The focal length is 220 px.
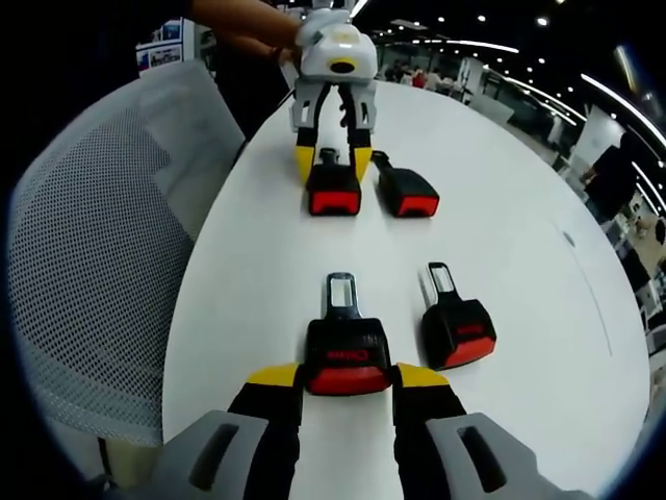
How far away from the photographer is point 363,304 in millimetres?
170

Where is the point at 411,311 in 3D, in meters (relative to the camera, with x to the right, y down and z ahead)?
(0.058, 0.046, 0.170)

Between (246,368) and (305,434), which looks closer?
(305,434)

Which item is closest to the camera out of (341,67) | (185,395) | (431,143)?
(185,395)

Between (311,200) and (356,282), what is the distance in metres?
0.090

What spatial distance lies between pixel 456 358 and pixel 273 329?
0.131 m

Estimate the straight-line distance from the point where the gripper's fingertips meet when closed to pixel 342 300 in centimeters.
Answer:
4.4

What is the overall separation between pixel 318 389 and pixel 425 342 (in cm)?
9.0

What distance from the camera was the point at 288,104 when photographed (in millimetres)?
503

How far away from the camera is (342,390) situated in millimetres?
106

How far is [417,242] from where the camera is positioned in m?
0.217

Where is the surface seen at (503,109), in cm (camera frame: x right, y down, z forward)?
(103.7, -93.0, 87.4)

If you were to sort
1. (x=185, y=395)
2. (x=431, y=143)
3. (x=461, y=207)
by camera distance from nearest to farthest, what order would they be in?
1. (x=185, y=395)
2. (x=461, y=207)
3. (x=431, y=143)

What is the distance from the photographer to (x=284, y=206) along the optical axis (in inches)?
9.10

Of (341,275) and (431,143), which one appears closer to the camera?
(341,275)

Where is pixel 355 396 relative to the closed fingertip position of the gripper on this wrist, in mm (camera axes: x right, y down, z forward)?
(6, 33, 2)

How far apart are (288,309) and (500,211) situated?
33.6 cm

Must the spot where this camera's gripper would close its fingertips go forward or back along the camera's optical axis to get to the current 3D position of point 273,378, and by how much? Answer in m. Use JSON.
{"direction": "back", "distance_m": 0.041}

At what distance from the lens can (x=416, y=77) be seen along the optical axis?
120.08 inches

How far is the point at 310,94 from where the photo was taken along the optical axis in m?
0.199

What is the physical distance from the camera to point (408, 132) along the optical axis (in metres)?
0.424

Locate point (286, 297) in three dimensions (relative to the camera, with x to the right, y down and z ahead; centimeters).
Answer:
(-4.2, 3.2, 16.8)

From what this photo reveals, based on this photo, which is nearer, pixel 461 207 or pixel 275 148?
pixel 461 207

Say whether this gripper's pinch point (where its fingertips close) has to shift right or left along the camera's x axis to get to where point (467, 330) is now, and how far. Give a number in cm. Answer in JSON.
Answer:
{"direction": "right", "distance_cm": 8.3}

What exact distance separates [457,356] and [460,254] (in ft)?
0.414

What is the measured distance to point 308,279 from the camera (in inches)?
7.08

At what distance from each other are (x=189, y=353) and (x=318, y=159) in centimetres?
28.9
